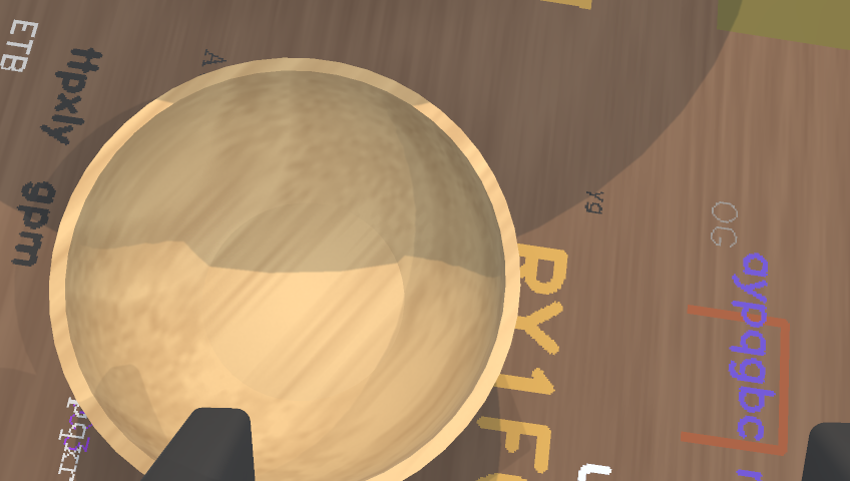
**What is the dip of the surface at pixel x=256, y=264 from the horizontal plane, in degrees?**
0

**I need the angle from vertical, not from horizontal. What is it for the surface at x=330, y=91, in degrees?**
8

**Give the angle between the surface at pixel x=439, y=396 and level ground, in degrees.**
60

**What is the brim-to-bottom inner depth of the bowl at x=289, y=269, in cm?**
3.4

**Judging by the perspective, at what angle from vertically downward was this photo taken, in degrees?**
15

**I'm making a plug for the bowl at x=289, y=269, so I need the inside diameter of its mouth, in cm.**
9.1

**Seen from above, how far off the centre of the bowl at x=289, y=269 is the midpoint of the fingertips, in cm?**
5.9

